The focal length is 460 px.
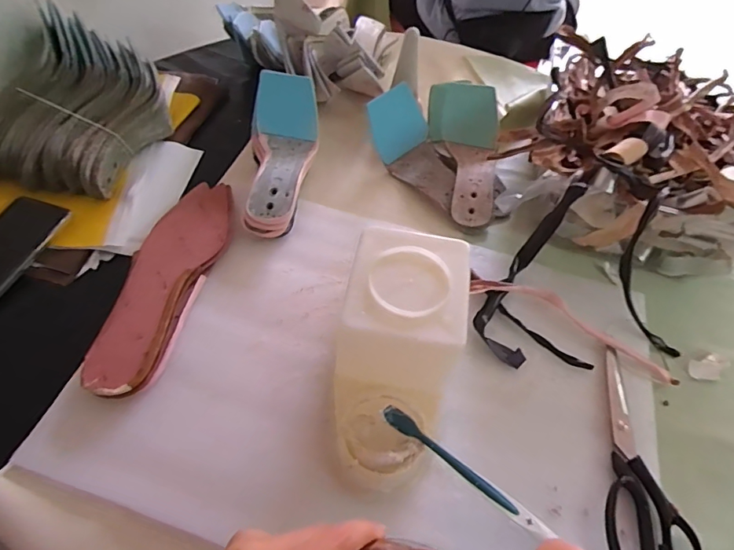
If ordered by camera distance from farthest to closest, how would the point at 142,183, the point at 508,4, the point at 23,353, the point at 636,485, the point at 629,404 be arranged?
the point at 508,4 > the point at 142,183 > the point at 23,353 > the point at 629,404 > the point at 636,485

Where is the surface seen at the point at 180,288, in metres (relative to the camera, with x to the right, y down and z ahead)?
(-0.189, 0.014, 0.467)

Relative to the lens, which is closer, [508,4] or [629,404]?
[629,404]

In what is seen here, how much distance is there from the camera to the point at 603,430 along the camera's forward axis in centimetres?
41.4

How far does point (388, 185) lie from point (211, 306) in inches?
11.11

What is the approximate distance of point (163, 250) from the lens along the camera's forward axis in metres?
0.495

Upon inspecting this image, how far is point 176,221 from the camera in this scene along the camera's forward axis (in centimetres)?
53.5

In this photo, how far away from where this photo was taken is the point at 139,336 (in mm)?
425

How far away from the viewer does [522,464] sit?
397 millimetres

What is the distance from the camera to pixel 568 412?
16.77 inches

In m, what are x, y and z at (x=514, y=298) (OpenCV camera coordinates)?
(0.158, 0.025, 0.495)

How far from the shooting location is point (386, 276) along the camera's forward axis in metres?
0.370

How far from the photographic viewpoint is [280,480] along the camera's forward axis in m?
0.387

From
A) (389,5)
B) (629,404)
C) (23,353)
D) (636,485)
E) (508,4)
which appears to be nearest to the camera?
(636,485)

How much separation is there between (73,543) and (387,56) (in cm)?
75.3

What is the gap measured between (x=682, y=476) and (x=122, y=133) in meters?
0.684

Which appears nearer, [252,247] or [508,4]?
[252,247]

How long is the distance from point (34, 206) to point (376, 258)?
0.407 meters

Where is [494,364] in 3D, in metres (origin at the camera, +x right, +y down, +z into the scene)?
(0.123, 0.086, 0.446)

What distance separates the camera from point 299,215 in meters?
0.561

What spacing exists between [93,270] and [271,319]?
0.207m

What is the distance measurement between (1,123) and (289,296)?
0.394 metres

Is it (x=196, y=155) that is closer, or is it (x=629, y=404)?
(x=629, y=404)
